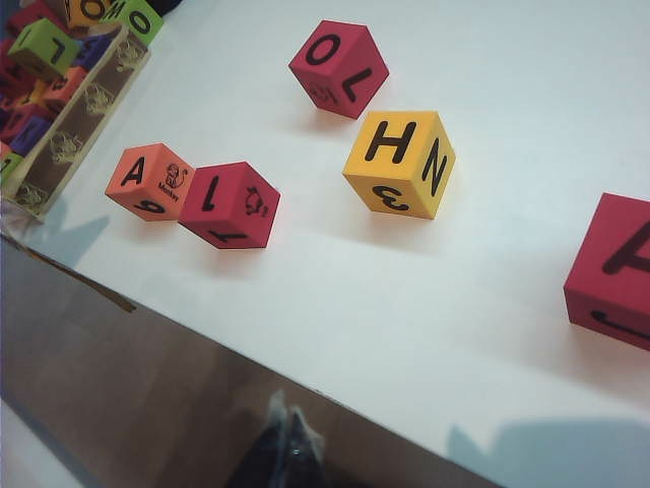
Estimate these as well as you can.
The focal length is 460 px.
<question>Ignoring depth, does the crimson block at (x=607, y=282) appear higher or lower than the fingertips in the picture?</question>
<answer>Higher.</answer>
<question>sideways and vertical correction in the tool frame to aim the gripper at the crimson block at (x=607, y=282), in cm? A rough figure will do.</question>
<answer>Right by 13 centimeters, then down by 4 centimeters.</answer>
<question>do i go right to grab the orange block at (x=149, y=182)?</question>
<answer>No.</answer>
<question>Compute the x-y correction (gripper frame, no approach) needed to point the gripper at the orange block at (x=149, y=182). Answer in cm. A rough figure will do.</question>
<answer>Left by 15 centimeters, then down by 8 centimeters.</answer>
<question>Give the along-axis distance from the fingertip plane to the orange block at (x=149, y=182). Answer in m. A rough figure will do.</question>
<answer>~0.30 meters.</answer>
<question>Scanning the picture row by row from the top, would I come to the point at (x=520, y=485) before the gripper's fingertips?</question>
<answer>No.</answer>
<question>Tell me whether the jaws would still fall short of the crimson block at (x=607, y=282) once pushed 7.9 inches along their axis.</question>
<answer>No.</answer>
